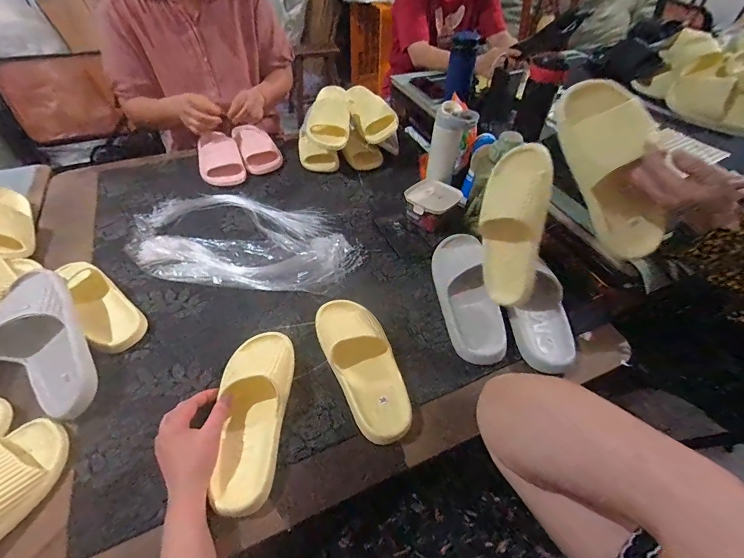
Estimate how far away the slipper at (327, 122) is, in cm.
93.8
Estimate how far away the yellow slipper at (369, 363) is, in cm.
56.5
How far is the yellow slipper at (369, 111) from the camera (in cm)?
98.3
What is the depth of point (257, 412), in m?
0.467
